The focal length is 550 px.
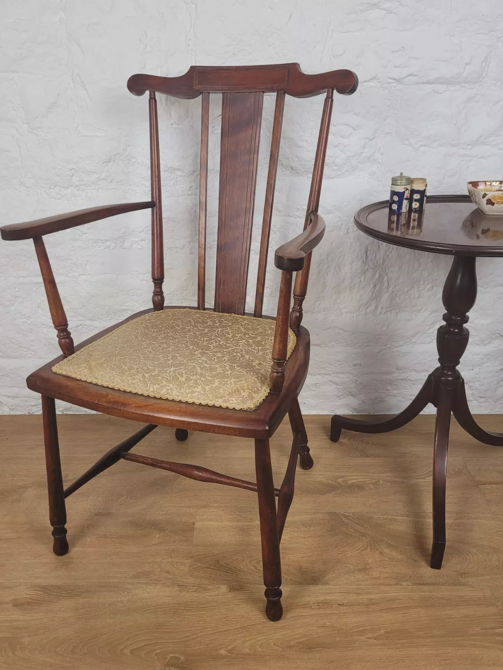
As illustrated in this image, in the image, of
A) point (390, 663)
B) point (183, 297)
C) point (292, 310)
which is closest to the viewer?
point (390, 663)

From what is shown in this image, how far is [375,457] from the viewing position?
1.75 meters

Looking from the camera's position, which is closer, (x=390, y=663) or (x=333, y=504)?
(x=390, y=663)

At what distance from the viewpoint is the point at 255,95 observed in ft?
4.57

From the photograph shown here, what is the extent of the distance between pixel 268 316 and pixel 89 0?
1.05m

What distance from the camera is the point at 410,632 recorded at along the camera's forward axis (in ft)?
3.79

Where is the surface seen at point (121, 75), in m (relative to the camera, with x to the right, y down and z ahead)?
(-0.39, -0.77, 1.64)

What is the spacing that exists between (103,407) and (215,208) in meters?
0.87

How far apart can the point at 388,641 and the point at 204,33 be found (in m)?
1.63

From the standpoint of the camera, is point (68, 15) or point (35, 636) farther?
point (68, 15)

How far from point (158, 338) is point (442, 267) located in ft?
3.41

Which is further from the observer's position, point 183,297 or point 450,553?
point 183,297

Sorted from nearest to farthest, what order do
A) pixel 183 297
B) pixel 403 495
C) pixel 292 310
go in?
1. pixel 292 310
2. pixel 403 495
3. pixel 183 297

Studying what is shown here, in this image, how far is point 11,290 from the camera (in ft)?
6.18

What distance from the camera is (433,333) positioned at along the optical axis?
1.92 m

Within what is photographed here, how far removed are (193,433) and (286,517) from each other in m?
0.59

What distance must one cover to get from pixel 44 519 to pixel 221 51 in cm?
142

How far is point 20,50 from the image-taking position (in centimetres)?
163

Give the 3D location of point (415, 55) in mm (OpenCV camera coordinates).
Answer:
(474, -809, 1604)

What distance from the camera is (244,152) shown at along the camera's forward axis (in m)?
1.41

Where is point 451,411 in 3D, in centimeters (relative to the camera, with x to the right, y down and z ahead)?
(58, 22, 158)

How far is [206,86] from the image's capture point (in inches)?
55.9

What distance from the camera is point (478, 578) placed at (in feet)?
4.23
